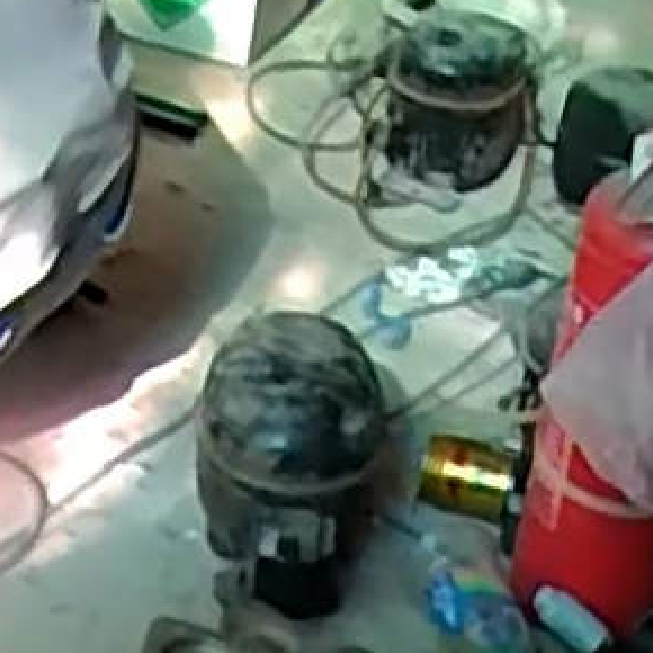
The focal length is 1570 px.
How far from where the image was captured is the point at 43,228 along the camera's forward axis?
3.645 feet

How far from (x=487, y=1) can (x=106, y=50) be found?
886mm

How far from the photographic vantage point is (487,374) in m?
1.507

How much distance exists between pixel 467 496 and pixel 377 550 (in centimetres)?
11.4

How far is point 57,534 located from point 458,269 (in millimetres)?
579

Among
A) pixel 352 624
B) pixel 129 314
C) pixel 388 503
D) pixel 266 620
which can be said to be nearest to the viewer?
pixel 266 620

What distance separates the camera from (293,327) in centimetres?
125.5

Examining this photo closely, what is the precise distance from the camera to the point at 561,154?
1.712 meters

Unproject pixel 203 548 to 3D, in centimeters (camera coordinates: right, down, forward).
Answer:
(-9.9, 17.8, 126.5)

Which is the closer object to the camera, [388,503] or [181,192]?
[388,503]

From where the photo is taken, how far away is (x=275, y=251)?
1661 mm

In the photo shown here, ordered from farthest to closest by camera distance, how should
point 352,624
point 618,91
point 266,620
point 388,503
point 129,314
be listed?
point 618,91
point 129,314
point 388,503
point 352,624
point 266,620

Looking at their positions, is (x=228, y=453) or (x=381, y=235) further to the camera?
(x=381, y=235)

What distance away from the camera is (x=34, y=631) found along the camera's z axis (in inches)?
46.04

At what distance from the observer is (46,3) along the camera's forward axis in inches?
41.43

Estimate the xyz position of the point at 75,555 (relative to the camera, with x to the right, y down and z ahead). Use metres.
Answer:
(-0.201, 0.183, 1.252)

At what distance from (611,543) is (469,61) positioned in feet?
2.221

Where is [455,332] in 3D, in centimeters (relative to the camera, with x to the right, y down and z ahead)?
(13.3, 0.6, 163.4)

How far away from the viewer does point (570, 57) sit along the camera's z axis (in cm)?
212.7

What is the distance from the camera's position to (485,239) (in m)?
1.751

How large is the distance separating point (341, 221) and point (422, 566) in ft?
1.882

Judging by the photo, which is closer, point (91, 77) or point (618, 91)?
point (91, 77)

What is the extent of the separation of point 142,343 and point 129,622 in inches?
15.77
